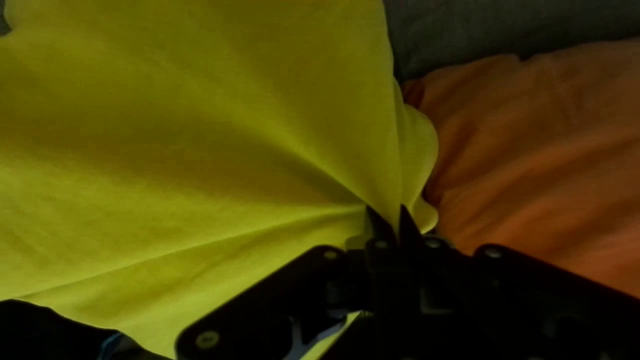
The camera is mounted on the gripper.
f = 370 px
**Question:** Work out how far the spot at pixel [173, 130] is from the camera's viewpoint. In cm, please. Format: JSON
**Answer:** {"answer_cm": 17.9}

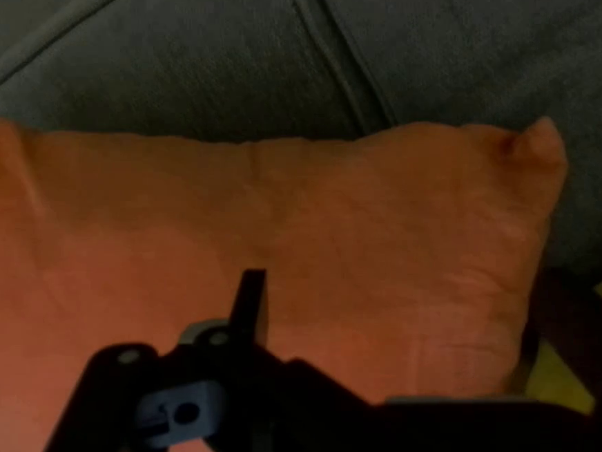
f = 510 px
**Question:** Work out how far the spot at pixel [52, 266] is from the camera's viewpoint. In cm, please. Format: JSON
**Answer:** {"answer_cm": 25.4}

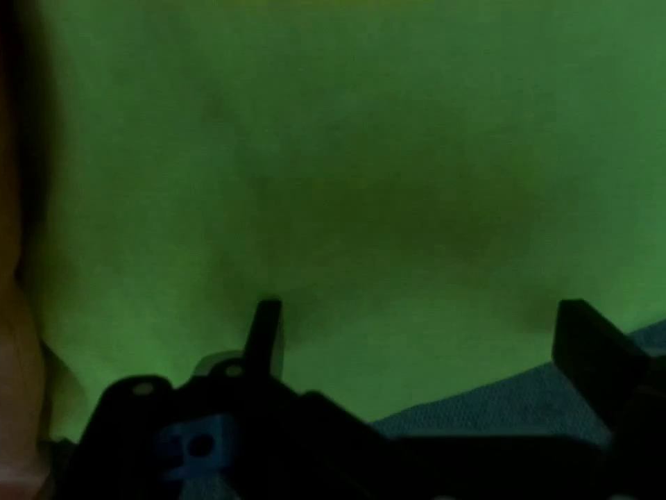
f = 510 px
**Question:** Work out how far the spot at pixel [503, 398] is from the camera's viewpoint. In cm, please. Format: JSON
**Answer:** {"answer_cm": 28.8}

